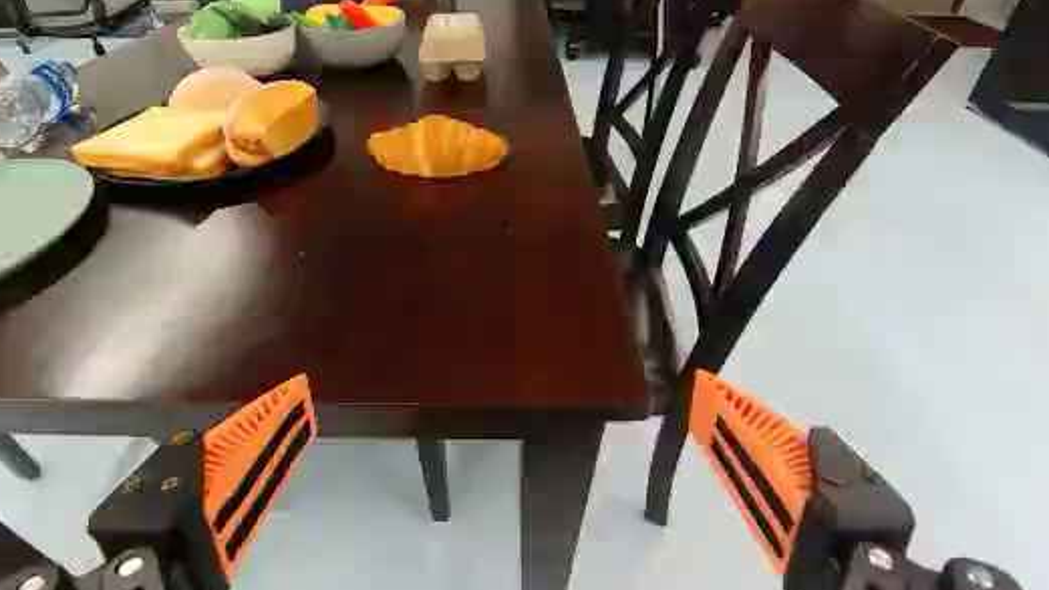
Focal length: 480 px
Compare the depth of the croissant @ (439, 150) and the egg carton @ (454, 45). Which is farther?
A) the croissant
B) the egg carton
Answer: B
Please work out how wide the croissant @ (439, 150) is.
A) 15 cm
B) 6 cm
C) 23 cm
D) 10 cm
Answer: B
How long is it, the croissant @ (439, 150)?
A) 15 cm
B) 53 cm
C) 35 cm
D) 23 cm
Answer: A
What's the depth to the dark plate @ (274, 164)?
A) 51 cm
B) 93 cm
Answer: A
